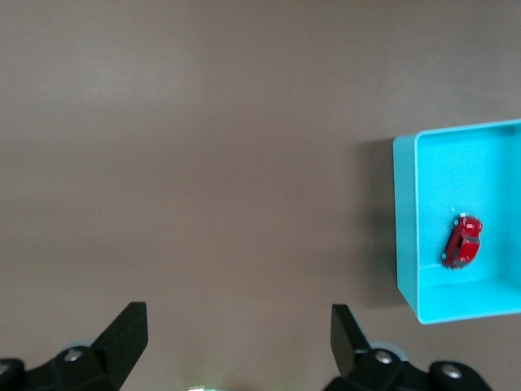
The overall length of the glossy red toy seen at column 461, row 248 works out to 10.1 cm.
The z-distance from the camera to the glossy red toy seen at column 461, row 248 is 57.7 cm.
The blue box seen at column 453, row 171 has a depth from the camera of 58.2 cm.
